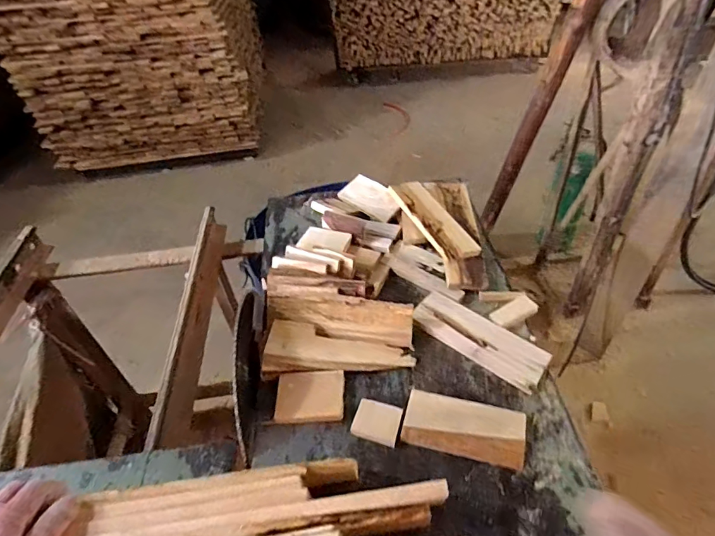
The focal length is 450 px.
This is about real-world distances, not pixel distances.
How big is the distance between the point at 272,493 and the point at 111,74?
2.182m

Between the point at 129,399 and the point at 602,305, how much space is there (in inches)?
57.61

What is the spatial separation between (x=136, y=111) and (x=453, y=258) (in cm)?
199.4

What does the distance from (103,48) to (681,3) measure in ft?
6.901

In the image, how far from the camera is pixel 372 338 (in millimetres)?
662

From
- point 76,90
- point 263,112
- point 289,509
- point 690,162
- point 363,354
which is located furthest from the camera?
point 263,112

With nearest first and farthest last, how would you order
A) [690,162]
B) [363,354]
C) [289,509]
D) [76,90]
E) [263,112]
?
[289,509]
[363,354]
[690,162]
[76,90]
[263,112]

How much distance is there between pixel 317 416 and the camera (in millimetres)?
592

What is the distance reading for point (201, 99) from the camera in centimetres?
218.8

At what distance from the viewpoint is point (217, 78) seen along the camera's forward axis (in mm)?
2138

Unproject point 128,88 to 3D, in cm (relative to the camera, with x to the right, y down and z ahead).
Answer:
(-104.1, -81.8, 210.1)

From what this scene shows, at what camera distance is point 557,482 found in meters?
0.515

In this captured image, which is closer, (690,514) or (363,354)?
(363,354)

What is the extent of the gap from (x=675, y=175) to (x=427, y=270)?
2.656 feet

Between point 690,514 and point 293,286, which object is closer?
point 293,286

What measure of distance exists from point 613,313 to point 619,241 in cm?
24.7

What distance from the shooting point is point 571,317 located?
1565mm

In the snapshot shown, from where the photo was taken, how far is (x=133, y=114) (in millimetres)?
2174

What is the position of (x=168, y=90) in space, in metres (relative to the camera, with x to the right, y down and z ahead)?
(-0.876, -0.828, 2.140)

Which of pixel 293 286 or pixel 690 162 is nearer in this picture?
pixel 293 286

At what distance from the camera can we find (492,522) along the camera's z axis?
0.494m

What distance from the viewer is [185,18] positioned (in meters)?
1.923

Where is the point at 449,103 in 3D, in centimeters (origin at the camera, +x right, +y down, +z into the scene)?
(56.9, -100.7, 274.9)
